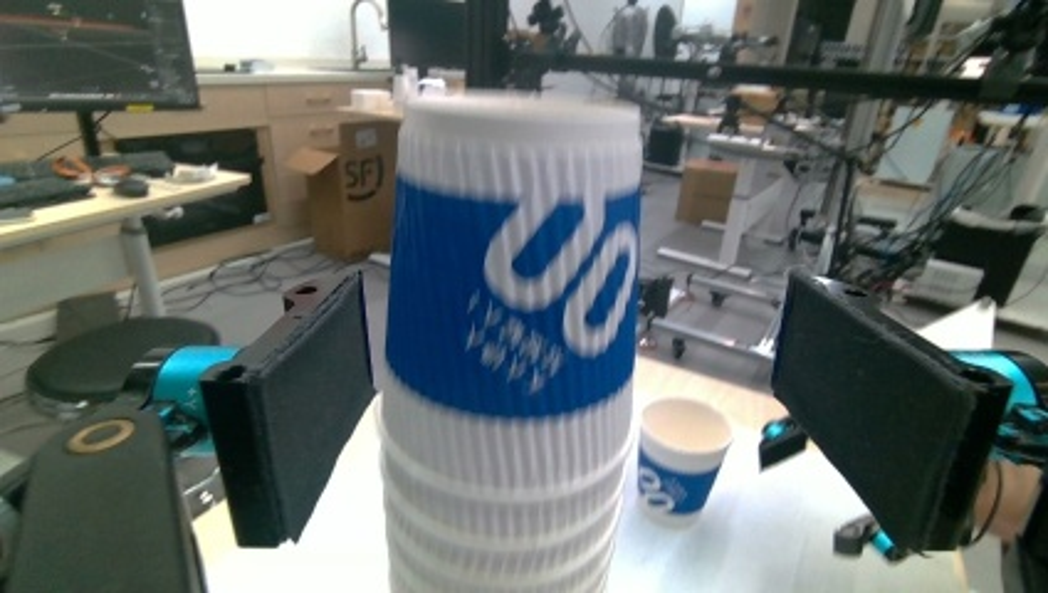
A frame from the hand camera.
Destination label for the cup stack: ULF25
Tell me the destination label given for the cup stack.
The destination label for the cup stack is ULF25.

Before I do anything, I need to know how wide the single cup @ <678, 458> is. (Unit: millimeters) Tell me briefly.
The single cup @ <678, 458>: about 66 mm.

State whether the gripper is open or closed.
The gripper is open.

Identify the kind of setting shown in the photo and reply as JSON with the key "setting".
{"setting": "indoor lab or workshop"}

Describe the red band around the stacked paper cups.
The band around the stacked cups is blue, not red.

